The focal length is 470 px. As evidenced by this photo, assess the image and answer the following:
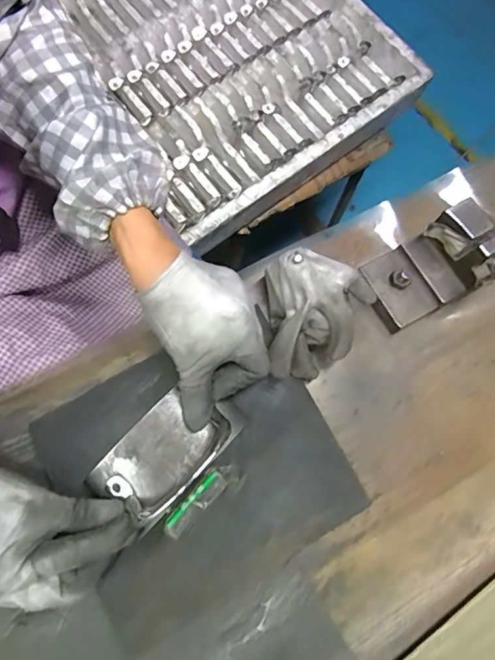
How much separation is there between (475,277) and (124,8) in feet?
2.50

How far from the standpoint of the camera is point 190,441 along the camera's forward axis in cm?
34.4

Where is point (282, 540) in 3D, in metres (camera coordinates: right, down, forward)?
(0.025, 0.155, 0.365)

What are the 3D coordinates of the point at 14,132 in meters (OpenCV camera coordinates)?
(-0.185, -0.157, 0.345)

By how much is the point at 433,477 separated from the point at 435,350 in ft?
0.34

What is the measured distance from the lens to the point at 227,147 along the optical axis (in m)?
0.73

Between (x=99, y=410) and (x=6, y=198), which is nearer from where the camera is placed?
(x=99, y=410)

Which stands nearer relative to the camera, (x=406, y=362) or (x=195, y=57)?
(x=406, y=362)

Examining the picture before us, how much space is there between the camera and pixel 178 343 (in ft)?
1.07

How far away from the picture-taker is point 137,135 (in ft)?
1.15

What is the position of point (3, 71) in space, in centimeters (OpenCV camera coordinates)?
(-17.9, -19.0, 31.6)

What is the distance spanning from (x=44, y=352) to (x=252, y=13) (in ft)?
2.35

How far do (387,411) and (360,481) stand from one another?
0.06 metres

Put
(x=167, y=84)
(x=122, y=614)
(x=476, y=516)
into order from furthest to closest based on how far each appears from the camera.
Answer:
(x=167, y=84), (x=476, y=516), (x=122, y=614)

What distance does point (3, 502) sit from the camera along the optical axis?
301 mm

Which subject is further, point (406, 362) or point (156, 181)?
point (406, 362)

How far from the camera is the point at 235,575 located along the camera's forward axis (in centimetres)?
35.7

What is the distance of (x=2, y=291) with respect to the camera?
0.43 metres

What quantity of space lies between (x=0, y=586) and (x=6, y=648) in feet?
0.30

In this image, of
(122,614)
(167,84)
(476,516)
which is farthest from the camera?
(167,84)

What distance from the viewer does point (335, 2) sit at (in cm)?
79.7

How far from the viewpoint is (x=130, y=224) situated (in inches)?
12.61

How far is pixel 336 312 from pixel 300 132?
507 millimetres
